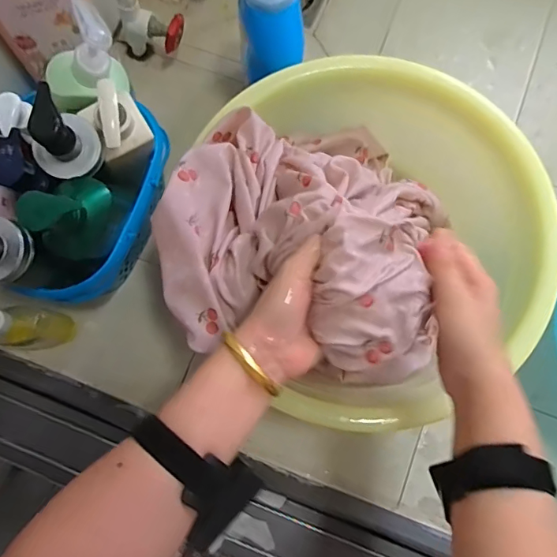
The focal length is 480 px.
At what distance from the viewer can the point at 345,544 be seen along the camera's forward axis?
566 millimetres

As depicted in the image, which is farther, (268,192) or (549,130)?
(549,130)

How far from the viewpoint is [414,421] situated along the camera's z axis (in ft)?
1.482

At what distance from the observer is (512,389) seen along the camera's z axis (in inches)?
12.59

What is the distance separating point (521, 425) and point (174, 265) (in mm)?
304

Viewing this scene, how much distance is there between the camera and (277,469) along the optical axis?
0.586 m

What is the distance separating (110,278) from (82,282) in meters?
0.032

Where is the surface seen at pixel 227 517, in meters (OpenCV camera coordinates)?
(-0.039, 0.182, 0.364)

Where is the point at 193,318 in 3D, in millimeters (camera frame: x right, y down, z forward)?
(-78, 37, 439)

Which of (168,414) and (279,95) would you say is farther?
(279,95)

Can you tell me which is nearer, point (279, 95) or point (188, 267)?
point (188, 267)

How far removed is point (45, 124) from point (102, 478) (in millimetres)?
295

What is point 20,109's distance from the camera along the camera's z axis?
440mm

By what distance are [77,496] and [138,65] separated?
24.17 inches

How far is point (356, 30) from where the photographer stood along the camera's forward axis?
0.740m

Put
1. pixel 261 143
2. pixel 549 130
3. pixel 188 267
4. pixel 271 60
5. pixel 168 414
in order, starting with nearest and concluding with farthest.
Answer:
pixel 168 414 → pixel 188 267 → pixel 261 143 → pixel 271 60 → pixel 549 130

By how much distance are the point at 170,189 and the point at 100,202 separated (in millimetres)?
72

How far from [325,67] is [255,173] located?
146mm

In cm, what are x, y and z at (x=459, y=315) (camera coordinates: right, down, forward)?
(13.4, 2.7, 36.0)

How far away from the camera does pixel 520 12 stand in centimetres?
73.8

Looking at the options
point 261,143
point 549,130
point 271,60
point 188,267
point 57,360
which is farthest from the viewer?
point 549,130

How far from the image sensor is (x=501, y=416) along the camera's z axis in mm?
317

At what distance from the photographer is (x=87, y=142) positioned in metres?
0.461
